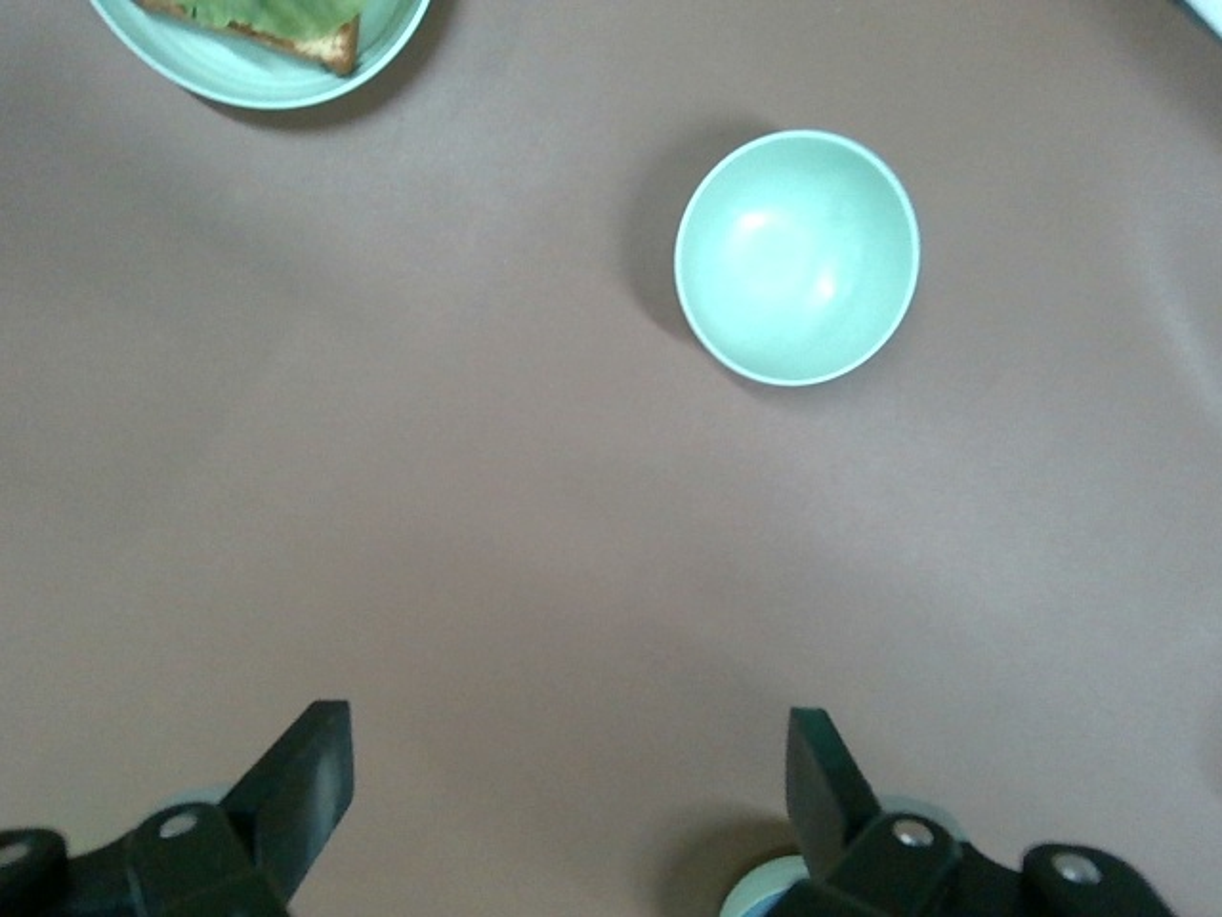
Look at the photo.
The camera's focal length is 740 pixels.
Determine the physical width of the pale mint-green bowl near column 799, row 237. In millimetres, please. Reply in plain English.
The estimated width of the pale mint-green bowl near column 799, row 237 is 137 mm.

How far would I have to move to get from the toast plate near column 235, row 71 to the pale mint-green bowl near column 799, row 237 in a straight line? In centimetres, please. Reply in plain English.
The toast plate near column 235, row 71 and the pale mint-green bowl near column 799, row 237 are 33.5 cm apart.

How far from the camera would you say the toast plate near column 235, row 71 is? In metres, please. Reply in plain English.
Measured from the camera, the toast plate near column 235, row 71 is 0.412 m away.

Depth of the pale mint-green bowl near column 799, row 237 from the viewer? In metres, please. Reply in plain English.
The camera is separated from the pale mint-green bowl near column 799, row 237 by 0.441 m.

